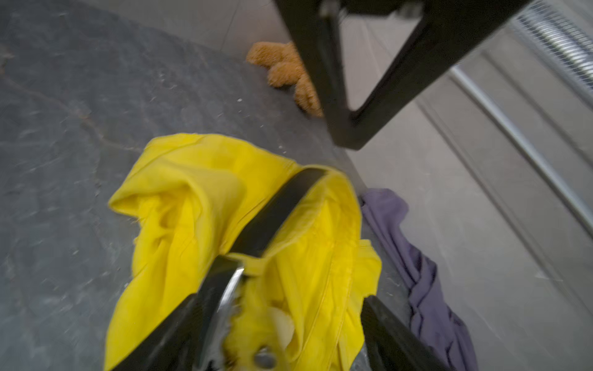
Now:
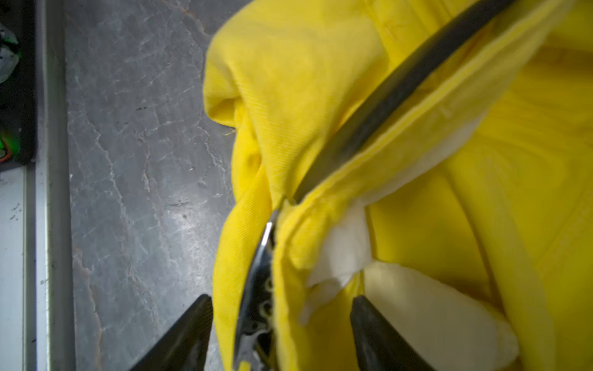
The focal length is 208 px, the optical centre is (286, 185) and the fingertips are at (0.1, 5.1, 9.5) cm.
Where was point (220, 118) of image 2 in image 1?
[124, 208]
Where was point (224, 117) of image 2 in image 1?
[127, 208]
